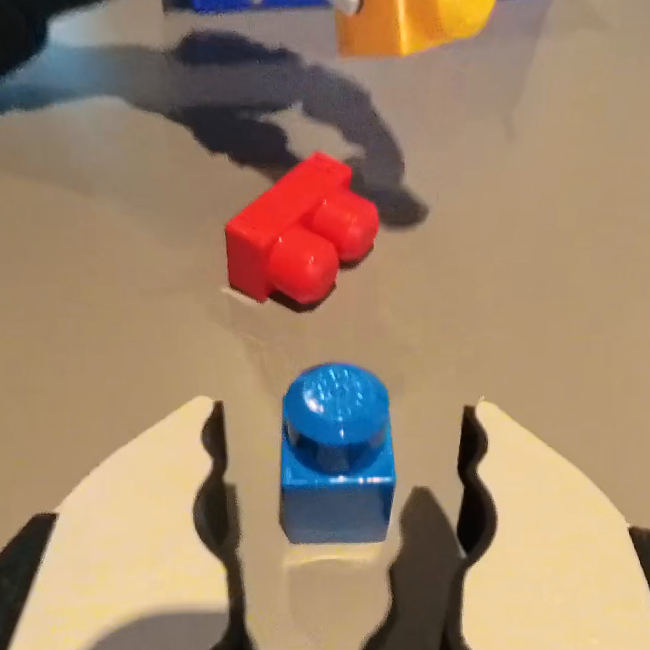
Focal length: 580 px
Say whether the surface at (40, 516) is located less than 200 mm from the camera that shot this. -> Yep.
I'm wondering how far the blue one-stud block located at (335, 468) is from the red two-stud block located at (299, 231). (Unit: mm) Leave out the unit. -> 121
What's the distance from my viewpoint to the blue one-stud block located at (335, 468)? (Unit: mm) Leave out the unit. -> 149
Between the surface at (466, 604) and the red two-stud block located at (299, 231), which is at greater depth? -> red two-stud block located at (299, 231)
Quick sanity check: the surface at (439, 623) more than 90 mm out from the camera? -> Yep.
nearer the camera? the surface at (370, 506) or the surface at (135, 541) -> surface at (135, 541)
When you look at this photo, can you tell me which of the two, the surface at (558, 318) or the surface at (368, 88), is positioned farther away from the camera that took it? -> surface at (368, 88)
